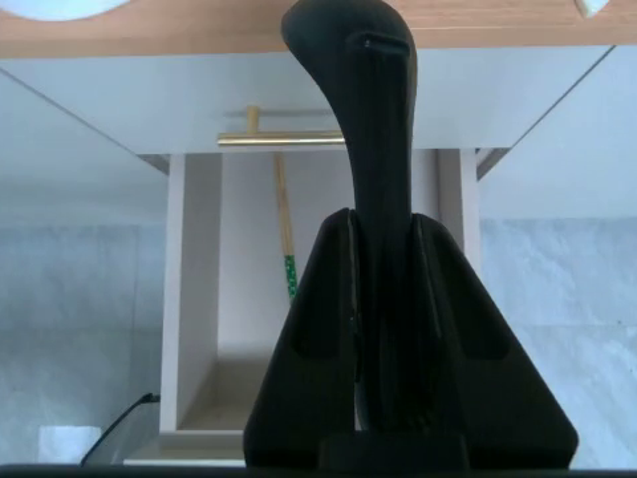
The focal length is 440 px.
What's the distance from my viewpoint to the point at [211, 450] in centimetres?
48.2 cm
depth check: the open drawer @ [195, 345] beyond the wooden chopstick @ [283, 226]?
no
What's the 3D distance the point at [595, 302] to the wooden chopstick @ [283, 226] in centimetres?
73.3 cm
